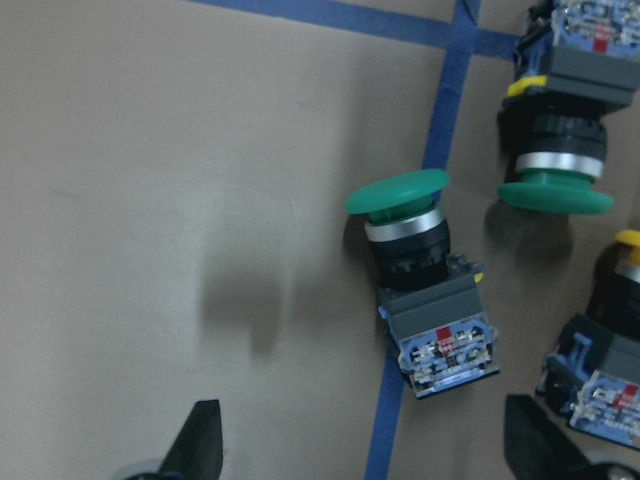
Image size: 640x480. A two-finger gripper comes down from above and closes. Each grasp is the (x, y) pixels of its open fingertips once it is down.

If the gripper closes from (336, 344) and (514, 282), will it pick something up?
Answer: Yes

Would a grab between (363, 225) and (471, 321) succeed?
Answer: No

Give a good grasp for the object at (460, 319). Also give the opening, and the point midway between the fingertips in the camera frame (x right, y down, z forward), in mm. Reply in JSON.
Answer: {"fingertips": [[344, 301], [494, 251]], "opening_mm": 63, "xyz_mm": [38, 14, 184]}

